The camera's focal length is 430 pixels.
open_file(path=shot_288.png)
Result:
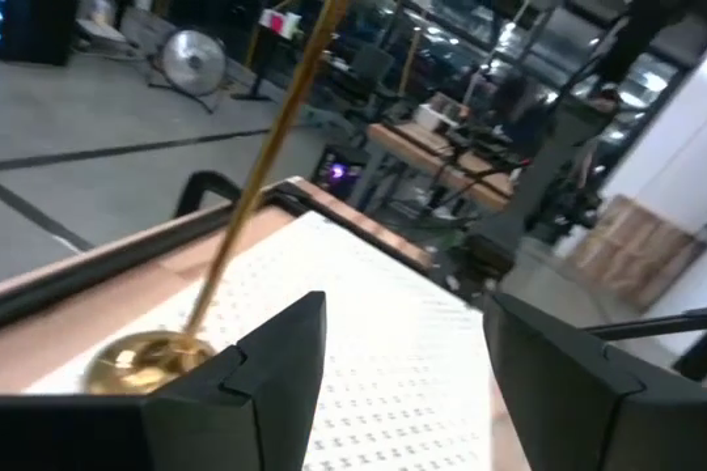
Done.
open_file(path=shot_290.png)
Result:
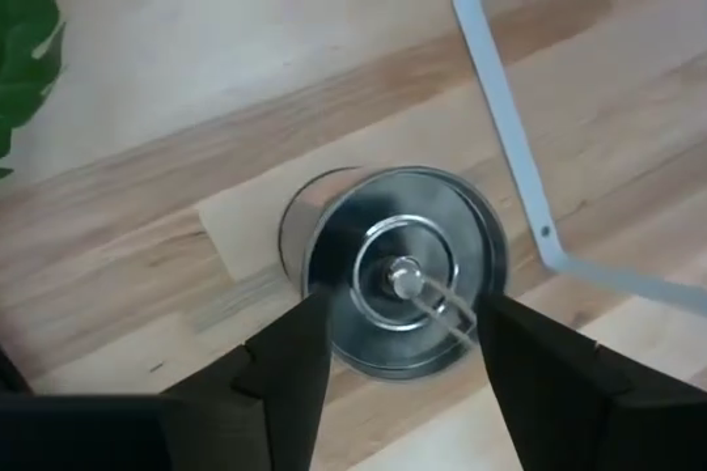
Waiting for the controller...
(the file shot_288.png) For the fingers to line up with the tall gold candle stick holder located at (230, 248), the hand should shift 7 cm left.
